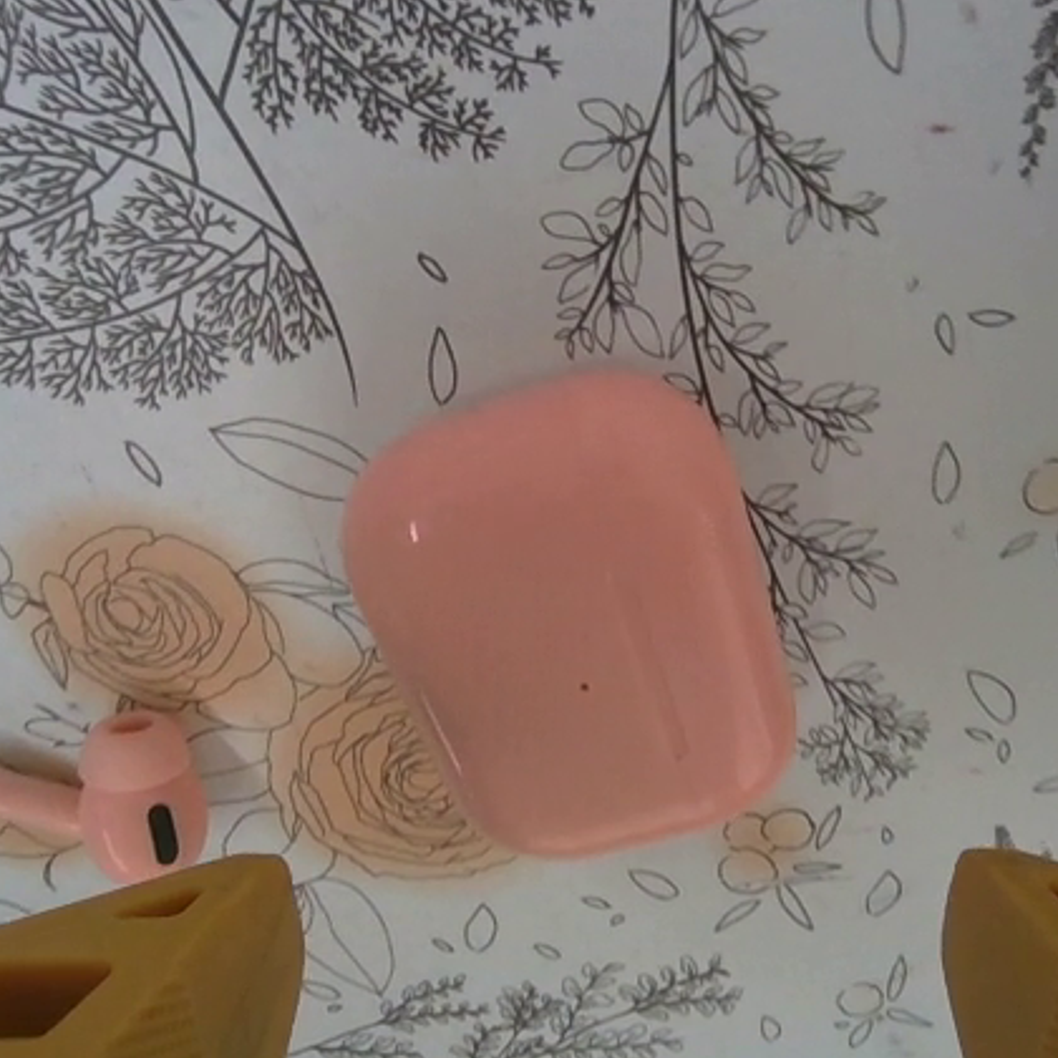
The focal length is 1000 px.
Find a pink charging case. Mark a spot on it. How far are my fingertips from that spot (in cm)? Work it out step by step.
Where the fingertips would meet: pixel (623, 901), depth ≈ 9.4 cm
Pink charging case: pixel (555, 573), depth ≈ 10.8 cm
Forward = object depth - fingertip depth = 10.8 - 9.4 = 1.4 cm
Right of the fingertips ≈ -0.7 cm
Down from the fingertips ≈ -3.1 cm
Total distance = √(forward² + right² + down²) = √(1.4² + (-0.7)² + (-3.1)²) = 3.5 cm
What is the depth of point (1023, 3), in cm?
10.1
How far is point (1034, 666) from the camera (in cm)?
13.8
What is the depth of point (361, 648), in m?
0.130
